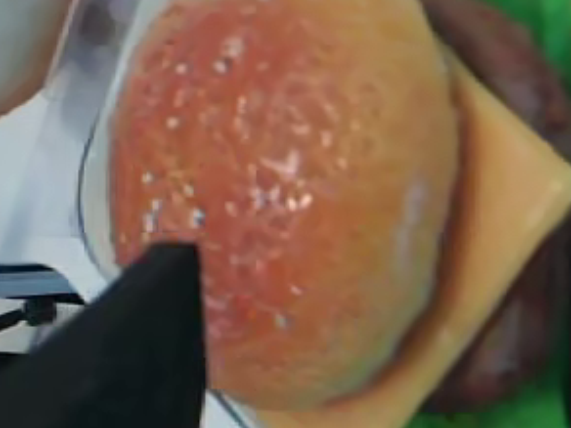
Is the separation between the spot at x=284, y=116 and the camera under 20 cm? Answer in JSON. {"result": true}
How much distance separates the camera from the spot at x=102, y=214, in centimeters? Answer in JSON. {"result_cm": 32.5}
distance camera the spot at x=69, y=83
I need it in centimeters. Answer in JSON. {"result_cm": 32.7}
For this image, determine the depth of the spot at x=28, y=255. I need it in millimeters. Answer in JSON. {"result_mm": 362}
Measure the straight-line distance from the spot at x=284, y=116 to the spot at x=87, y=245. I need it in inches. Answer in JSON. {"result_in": 7.3}
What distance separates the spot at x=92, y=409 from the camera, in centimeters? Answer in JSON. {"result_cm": 8.7}
